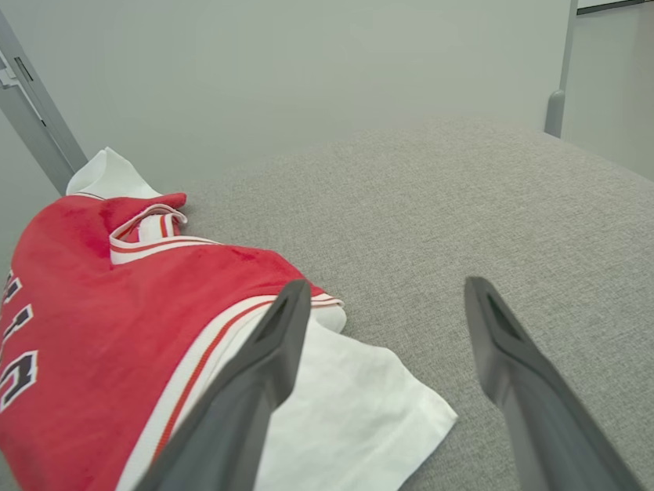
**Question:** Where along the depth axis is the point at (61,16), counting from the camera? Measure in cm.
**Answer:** approx. 60.3cm

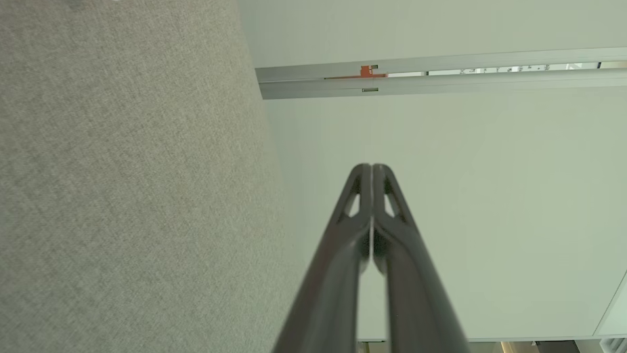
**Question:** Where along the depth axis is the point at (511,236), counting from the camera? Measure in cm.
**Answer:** approx. 86.6cm

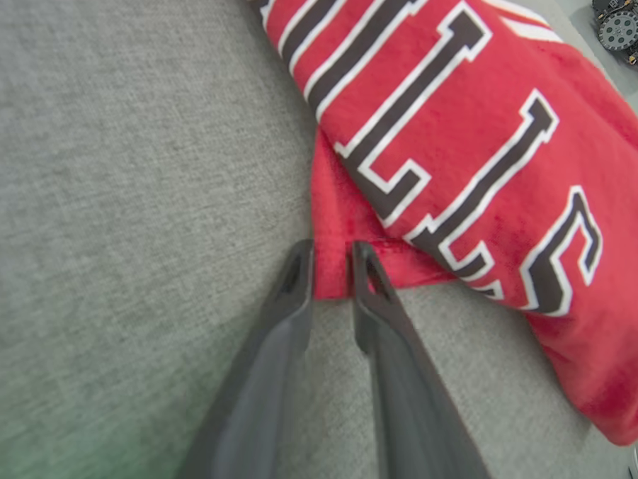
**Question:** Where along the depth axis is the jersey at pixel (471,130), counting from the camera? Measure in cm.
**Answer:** approx. 9.3cm

